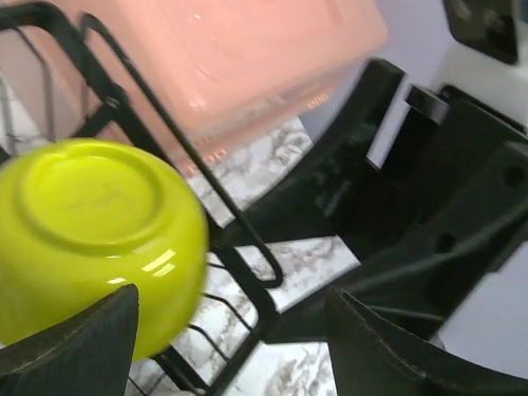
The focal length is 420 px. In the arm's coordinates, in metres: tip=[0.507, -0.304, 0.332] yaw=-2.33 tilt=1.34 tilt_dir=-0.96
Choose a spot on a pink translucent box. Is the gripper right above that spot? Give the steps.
Pink translucent box: pixel (238, 58)
Spot straight below the gripper: (173, 314)
Gap right in the image ≈ 0.068 m
Gap up in the image ≈ 0.230 m
Image right, in the arm's axes = (cos(yaw), sin(yaw)) = (cos(-2.33), sin(-2.33)) = (-0.688, -0.725)
Image up, in the arm's axes = (-sin(yaw), cos(yaw)) = (0.725, -0.688)
Move = gap right · image right + gap up · image up = 0.068 · (-0.688, -0.725) + 0.230 · (0.725, -0.688) = (0.120, -0.208) m
Target = tip + move = (0.507, -0.304) + (0.120, -0.208) = (0.627, -0.512) m
Distance to move = √(0.120² + (-0.208)²) = 0.240 m
Lined up (within 0.02 m)? 0.240 ≥ 0.02, so no
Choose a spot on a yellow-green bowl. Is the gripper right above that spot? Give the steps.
Yellow-green bowl: pixel (80, 219)
Spot straight below the gripper: (173, 314)
Gap right in the image ≈ -0.047 m
Gap up in the image ≈ 0.028 m
Image right, in the arm's axes = (cos(yaw), sin(yaw)) = (cos(-2.33), sin(-2.33)) = (-0.688, -0.725)
Image up, in the arm's axes = (-sin(yaw), cos(yaw)) = (0.725, -0.688)
Move = gap right · image right + gap up · image up = -0.047 · (-0.688, -0.725) + 0.028 · (0.725, -0.688) = (0.053, 0.015) m
Target = tip + move = (0.507, -0.304) + (0.053, 0.015) = (0.560, -0.289) m
Distance to move = √(0.053² + 0.015²) = 0.055 m
Lined up (within 0.02 m)? 0.055 ≥ 0.02, so no
